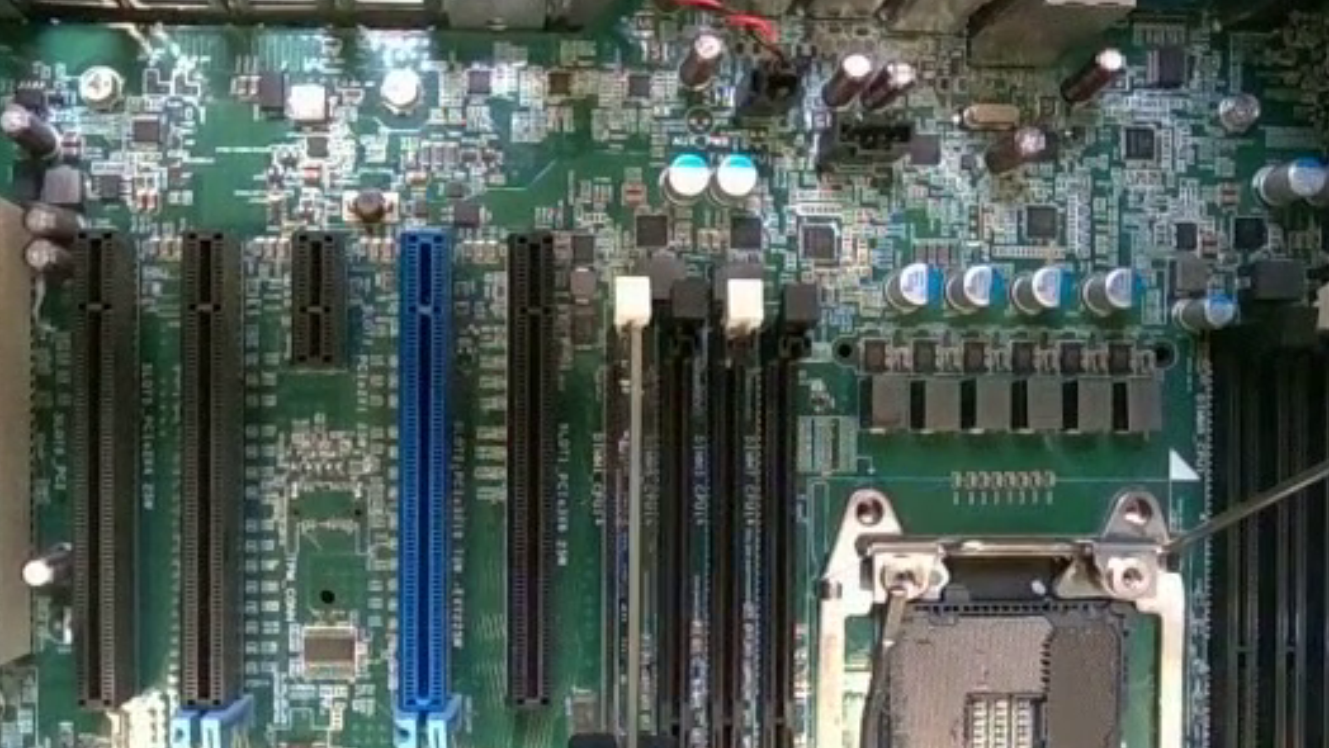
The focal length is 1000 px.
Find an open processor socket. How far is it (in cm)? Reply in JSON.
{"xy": [1003, 708], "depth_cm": 19.9}
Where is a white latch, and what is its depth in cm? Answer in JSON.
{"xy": [632, 303], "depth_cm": 17.9}
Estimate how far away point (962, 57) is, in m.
0.200
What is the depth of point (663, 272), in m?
0.195
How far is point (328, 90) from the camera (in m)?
0.195
